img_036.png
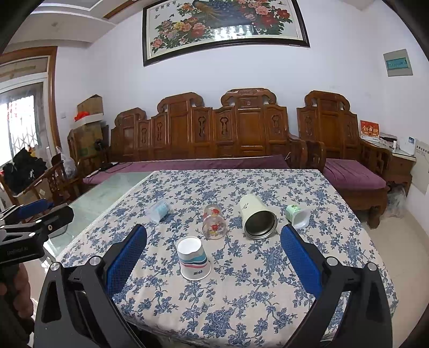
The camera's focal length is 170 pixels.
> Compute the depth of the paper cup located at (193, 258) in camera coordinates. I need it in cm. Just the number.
29.7
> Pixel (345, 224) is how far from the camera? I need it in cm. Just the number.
38.7
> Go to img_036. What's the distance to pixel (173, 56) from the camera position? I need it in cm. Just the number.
137.6
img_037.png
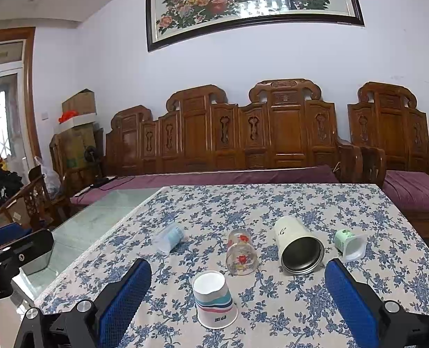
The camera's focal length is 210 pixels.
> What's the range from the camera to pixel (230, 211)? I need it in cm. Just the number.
69.9
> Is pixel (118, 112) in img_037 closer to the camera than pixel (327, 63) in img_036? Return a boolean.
false
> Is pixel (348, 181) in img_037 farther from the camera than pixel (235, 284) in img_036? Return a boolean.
true
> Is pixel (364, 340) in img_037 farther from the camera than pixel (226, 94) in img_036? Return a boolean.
false
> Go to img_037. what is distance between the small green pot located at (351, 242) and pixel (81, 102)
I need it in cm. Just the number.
249.6
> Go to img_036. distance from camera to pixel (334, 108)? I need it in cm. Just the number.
116.0
